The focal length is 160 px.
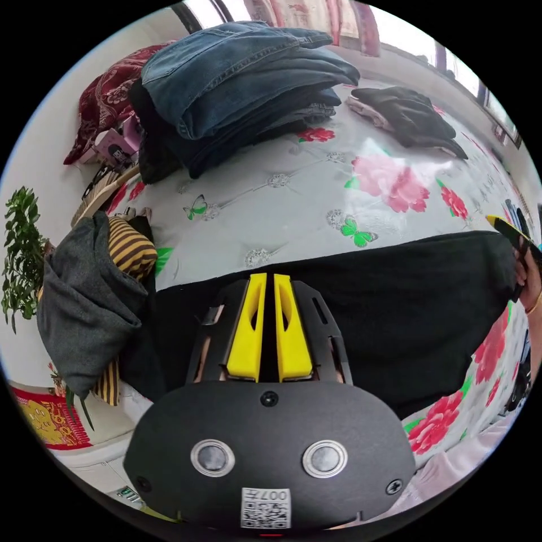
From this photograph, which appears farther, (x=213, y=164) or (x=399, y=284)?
(x=213, y=164)

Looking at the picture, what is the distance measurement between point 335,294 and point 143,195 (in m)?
0.47

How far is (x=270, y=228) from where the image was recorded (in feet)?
0.65

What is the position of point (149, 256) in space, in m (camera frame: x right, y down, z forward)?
(-0.172, -0.026, 0.181)

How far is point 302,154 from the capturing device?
0.23 metres

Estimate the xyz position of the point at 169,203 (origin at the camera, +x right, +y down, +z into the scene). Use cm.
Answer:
(-20.1, -13.9, 25.0)

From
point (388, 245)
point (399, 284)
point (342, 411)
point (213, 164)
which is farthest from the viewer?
point (213, 164)

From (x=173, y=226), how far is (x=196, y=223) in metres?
0.05

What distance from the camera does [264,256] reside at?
0.19 meters

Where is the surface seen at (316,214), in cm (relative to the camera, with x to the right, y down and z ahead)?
(5.6, -7.9, 19.3)

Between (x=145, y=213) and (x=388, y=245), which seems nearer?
(x=388, y=245)

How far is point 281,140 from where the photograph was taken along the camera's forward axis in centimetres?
24.6

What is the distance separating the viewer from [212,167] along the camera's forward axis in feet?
0.83

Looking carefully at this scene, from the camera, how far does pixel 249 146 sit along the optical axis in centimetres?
25.5

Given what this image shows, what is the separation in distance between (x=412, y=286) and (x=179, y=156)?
14.74 inches

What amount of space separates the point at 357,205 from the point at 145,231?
13.33 inches

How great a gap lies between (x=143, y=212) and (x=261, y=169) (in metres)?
0.26

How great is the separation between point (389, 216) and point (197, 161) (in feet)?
0.97

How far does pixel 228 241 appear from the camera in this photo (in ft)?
0.67

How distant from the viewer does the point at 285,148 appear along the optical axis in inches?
9.32

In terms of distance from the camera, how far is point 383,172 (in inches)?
7.64

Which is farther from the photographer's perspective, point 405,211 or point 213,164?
point 213,164

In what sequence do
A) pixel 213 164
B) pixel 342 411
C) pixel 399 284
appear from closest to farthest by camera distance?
pixel 342 411 → pixel 399 284 → pixel 213 164
